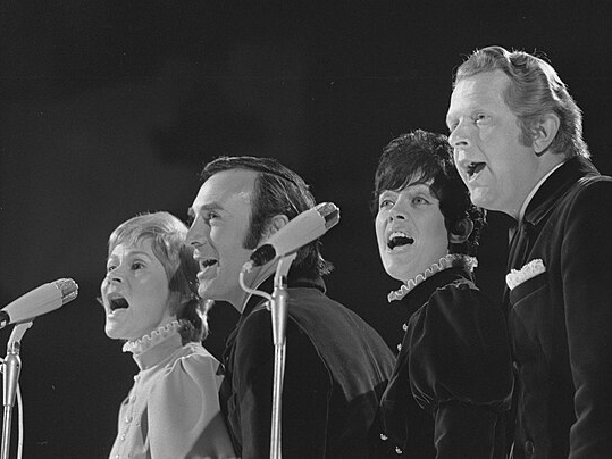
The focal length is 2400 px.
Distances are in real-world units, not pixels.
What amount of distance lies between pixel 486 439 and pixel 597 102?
1.23 meters

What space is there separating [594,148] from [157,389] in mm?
1400

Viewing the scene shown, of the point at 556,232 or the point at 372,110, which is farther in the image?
the point at 372,110

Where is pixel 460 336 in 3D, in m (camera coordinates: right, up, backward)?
(0.37, -0.26, -5.75)

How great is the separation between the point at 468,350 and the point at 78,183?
2.11 metres

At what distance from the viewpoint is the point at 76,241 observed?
7.41m

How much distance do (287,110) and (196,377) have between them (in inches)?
38.3

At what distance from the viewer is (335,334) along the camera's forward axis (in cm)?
639

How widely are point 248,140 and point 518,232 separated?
144 cm

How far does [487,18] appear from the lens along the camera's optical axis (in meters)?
6.87

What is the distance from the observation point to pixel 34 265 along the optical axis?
7.51m

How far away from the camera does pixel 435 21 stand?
6985 millimetres

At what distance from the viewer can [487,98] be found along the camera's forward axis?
609 centimetres

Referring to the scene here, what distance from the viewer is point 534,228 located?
5.81 metres

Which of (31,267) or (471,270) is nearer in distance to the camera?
(471,270)

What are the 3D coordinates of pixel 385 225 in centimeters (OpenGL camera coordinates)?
(21, 1, -641)

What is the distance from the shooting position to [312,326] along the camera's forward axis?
6.39 meters

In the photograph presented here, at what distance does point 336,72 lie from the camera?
280 inches

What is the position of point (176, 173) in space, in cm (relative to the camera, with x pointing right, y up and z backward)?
(-39, 17, -722)

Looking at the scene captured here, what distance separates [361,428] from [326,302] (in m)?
0.56
